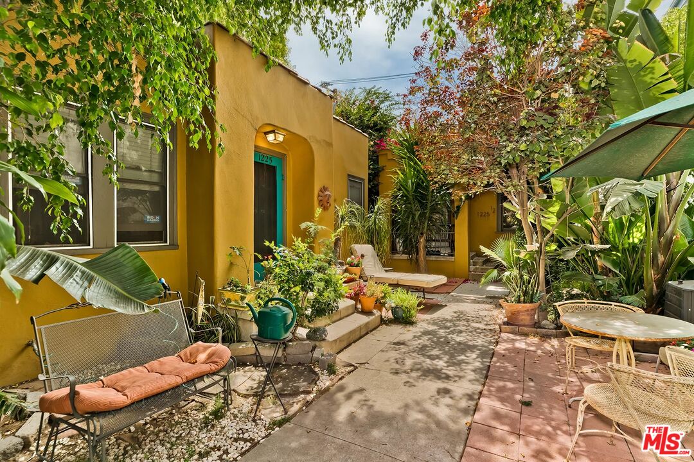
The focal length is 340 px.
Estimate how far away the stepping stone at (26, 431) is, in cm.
292.4
